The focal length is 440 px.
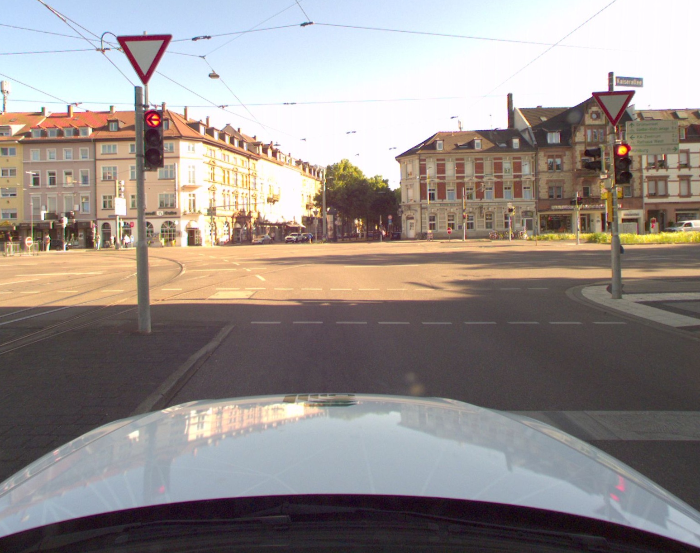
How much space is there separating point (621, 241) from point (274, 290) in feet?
90.3

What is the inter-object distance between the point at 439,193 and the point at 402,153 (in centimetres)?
750

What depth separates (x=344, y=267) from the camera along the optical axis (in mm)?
16268

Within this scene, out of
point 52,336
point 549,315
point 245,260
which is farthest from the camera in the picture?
point 245,260

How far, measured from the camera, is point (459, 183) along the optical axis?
5790 cm

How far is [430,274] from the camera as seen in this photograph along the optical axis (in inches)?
555

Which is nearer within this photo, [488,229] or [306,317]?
[306,317]

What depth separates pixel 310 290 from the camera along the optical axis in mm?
10363

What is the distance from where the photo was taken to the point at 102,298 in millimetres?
9308

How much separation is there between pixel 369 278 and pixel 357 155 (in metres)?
12.0

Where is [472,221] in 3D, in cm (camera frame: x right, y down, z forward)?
(1587, -727, 5881)

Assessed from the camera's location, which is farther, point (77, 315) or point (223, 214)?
point (223, 214)

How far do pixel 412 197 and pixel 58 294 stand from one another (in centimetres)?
5229

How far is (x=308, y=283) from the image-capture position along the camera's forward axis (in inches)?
474

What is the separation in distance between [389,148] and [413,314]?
635 inches

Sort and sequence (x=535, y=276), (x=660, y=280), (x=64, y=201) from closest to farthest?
(x=660, y=280)
(x=535, y=276)
(x=64, y=201)

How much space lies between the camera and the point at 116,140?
177 feet

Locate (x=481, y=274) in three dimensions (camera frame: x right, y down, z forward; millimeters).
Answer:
(4078, -131, 14258)

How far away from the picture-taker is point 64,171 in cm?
5413

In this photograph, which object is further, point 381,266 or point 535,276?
point 381,266

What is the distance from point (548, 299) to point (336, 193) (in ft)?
191

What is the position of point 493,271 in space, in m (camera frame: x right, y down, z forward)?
(4.62, -0.21, 14.86)

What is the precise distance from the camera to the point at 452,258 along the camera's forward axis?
2011 centimetres
